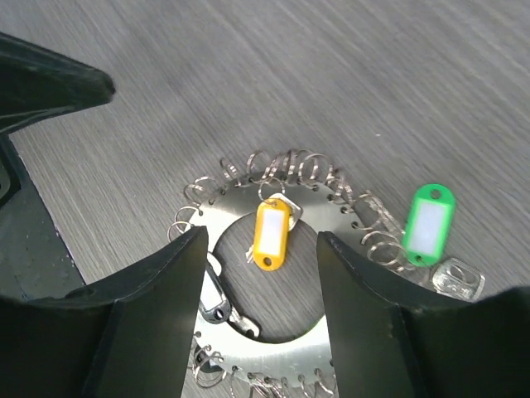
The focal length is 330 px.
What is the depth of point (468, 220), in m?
0.182
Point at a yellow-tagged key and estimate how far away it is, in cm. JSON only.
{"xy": [272, 234], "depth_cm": 21.0}
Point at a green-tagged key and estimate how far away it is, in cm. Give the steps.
Pixel: (428, 224)
Endpoints: (417, 265), (439, 184)
Apparent span = √((439 - 417)² + (265 - 184)²) = 84 px
Real span ≈ 4.9 cm
Depth = focal length × real span / apparent span = 330 × 4.9 / 84 = 19.3 cm
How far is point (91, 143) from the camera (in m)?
0.274
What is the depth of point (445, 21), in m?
0.192
